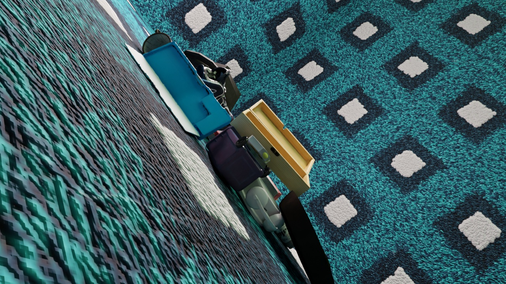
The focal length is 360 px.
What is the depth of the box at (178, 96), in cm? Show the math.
Edges: (130, 46), (200, 139)
True size ≈ 26.1 cm
Size in the image = sqrt((200 - 130)^2 + (139 - 46)^2) = 116 px
Distance from the camera = focal length * true size / size in the image = 360 * 26.1 / 116 = 81.0 cm
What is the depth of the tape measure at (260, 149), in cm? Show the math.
Edges: (249, 137), (269, 161)
True size ≈ 7.2 cm
Size in the image = sqrt((269 - 249)^2 + (161 - 137)^2) = 31 px
Distance from the camera = focal length * true size / size in the image = 360 * 7.2 / 31 = 83.6 cm
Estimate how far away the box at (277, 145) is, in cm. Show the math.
Edges: (243, 111), (310, 187)
True size ≈ 27.7 cm
Size in the image = sqrt((310 - 243)^2 + (187 - 111)^2) = 101 px
Distance from the camera = focal length * true size / size in the image = 360 * 27.7 / 101 = 98.7 cm
